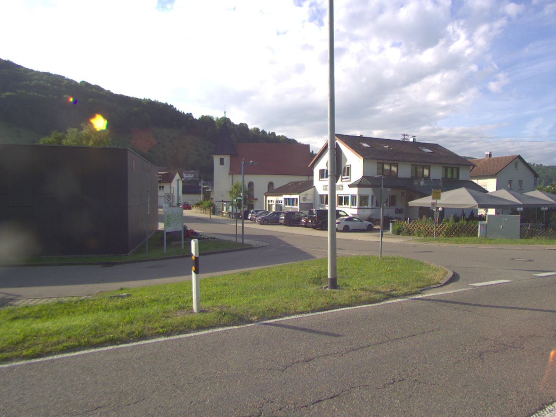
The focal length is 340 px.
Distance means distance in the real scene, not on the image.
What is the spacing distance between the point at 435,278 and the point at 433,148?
3947cm

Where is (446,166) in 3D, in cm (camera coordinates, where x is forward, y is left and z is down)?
(4069, -1999, -473)

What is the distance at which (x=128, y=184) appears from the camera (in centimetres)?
1963

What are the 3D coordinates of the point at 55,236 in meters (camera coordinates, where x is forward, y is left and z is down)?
(18.20, 11.87, 1.44)

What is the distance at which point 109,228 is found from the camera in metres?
18.8

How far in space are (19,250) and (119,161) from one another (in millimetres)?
6694

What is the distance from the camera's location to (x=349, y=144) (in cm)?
3698

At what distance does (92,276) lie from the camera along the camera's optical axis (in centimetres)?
1273

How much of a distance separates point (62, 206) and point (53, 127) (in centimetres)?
5194

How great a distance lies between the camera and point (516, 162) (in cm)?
4900

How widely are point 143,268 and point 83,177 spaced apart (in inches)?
303

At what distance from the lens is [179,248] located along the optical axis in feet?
60.2

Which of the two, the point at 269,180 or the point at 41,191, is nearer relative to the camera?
the point at 41,191

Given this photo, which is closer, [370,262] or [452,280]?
[452,280]

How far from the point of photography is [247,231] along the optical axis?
29.4 meters

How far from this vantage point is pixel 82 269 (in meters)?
13.8

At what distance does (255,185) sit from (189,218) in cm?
2333

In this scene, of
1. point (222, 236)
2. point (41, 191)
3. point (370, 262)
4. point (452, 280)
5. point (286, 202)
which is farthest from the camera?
point (286, 202)

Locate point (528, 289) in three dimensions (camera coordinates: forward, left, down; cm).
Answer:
(698, -511, 160)

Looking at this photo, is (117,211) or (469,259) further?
(117,211)

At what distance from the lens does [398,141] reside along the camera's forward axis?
42.3 meters

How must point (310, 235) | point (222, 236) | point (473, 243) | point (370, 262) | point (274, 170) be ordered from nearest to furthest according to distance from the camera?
point (370, 262)
point (473, 243)
point (222, 236)
point (310, 235)
point (274, 170)

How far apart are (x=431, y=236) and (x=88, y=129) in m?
53.3
